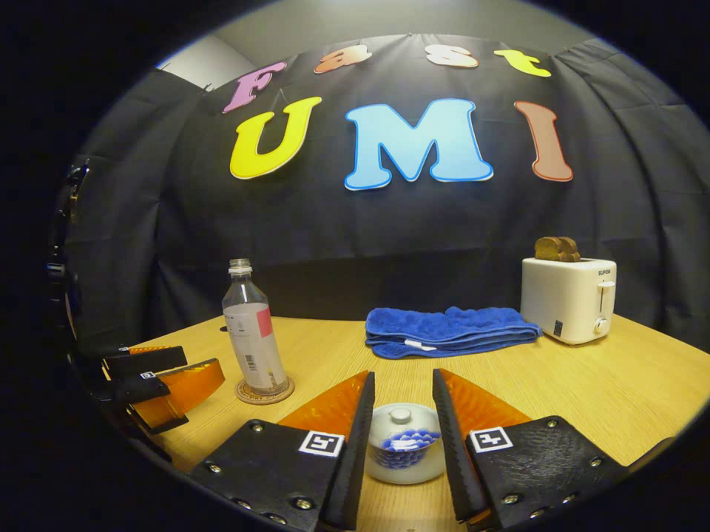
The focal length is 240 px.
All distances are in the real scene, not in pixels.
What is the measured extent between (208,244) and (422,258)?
27.20 inches

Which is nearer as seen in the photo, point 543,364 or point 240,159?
point 543,364

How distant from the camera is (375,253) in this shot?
619 millimetres

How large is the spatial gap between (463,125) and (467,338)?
64.9 centimetres

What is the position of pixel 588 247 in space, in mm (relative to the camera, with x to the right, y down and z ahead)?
(686, -72, 450)

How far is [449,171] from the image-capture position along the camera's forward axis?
548 mm

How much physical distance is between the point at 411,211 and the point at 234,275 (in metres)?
0.465

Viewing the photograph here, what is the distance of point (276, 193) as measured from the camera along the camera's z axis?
0.667 metres

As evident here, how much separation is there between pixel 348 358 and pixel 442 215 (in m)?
0.445

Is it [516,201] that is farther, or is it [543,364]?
[516,201]

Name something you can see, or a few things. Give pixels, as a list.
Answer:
- counter (589,399)

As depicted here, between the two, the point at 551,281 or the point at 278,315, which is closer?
the point at 551,281

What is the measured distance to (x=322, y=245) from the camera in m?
0.653

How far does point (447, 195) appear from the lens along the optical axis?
1.829 ft

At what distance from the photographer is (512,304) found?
0.531 meters

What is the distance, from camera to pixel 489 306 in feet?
1.804

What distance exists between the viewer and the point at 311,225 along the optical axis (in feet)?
2.157

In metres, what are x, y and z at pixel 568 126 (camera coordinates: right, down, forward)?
(0.702, -0.585, 0.426)
